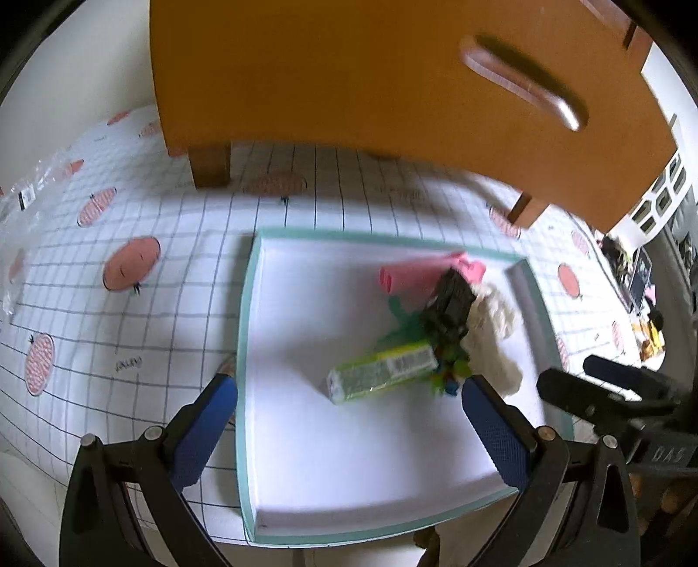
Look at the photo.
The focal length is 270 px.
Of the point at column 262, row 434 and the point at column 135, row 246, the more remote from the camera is the point at column 135, row 246.
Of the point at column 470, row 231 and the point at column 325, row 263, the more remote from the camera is the point at column 470, row 231.
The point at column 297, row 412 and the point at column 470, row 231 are 285 millimeters apart.
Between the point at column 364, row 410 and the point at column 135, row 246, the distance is 268 millimeters.
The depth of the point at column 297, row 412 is 172 millimeters.
